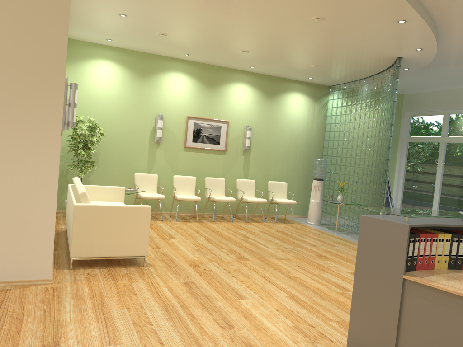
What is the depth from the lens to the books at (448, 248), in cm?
328.0
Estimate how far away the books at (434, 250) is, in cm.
323.8
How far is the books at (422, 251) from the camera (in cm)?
319.3
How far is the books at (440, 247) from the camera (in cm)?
325.9
